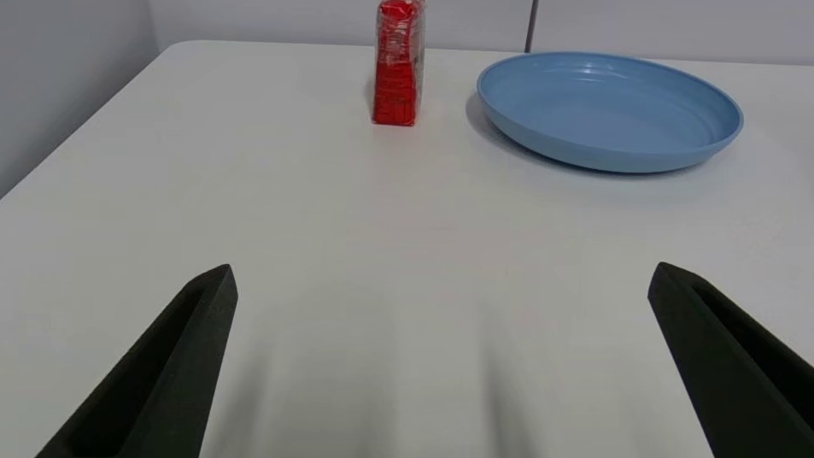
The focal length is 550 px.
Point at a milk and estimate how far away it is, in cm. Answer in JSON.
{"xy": [398, 58], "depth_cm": 39.6}
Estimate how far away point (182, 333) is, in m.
0.097
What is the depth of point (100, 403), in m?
0.081
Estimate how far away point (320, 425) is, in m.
0.219
